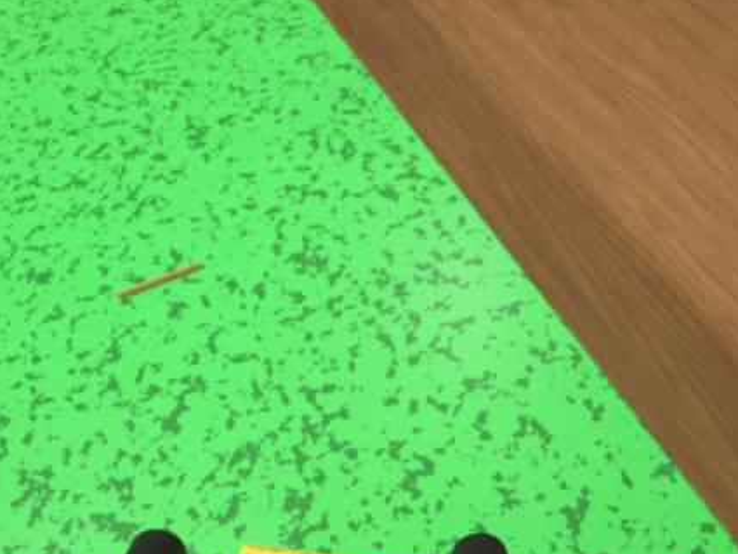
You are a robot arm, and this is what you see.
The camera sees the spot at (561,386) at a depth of 30.9 centimeters.
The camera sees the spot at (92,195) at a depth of 42.7 centimeters.
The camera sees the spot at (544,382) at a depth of 31.1 centimeters.
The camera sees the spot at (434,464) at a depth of 29.5 centimeters.
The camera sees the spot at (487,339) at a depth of 32.9 centimeters.
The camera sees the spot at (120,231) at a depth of 40.6 centimeters.
